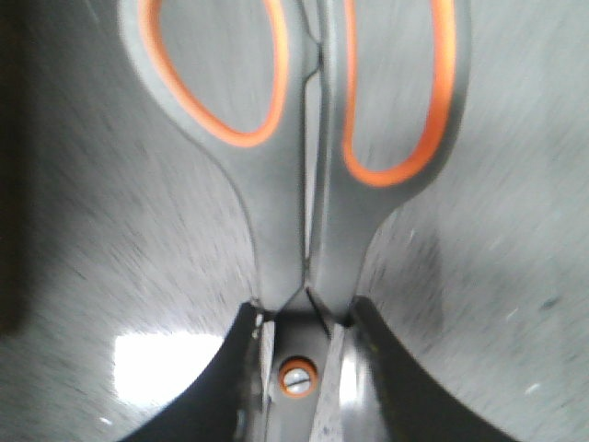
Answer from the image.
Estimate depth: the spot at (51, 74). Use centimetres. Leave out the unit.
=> 26.2
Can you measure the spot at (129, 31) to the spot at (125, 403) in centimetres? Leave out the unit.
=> 21.0
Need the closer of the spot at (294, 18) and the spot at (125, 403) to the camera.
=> spot at (294, 18)
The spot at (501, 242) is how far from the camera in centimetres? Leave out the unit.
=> 26.1
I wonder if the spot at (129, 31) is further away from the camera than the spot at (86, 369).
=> no
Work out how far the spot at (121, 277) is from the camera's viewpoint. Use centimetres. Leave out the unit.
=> 24.9
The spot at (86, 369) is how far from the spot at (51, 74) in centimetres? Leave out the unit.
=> 16.7
